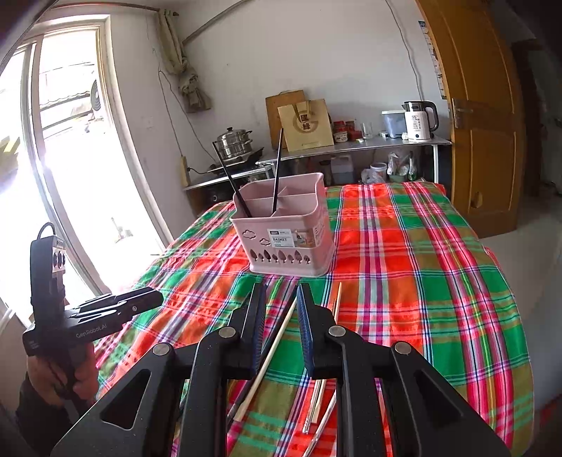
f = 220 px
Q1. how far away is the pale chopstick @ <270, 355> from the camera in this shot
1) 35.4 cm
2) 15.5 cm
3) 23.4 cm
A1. 3

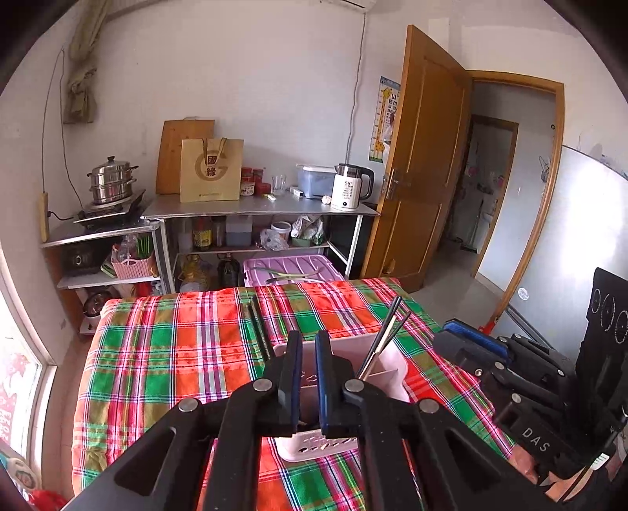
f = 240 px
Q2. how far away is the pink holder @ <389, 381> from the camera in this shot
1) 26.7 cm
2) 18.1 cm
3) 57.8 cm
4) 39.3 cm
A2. 1

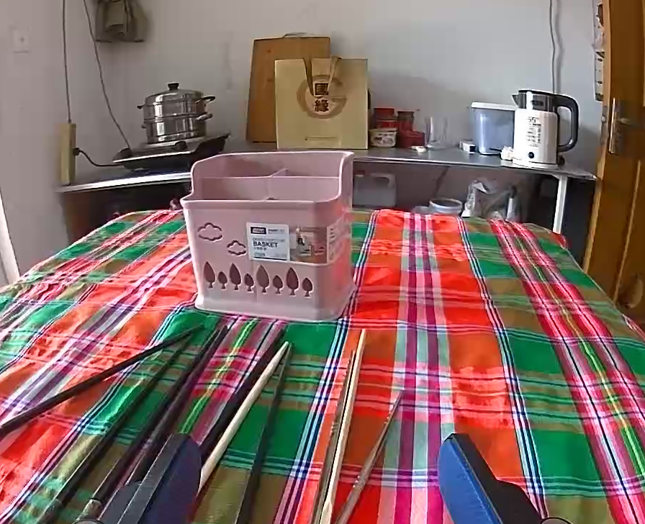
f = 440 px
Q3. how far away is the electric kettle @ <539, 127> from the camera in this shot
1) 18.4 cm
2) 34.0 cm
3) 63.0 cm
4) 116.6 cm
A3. 4

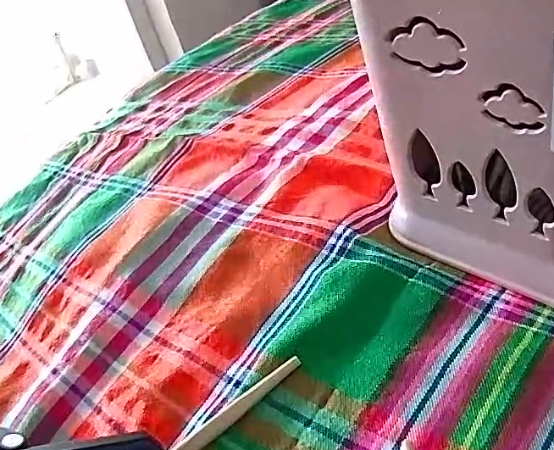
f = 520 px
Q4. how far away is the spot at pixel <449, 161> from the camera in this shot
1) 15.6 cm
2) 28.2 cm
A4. 1

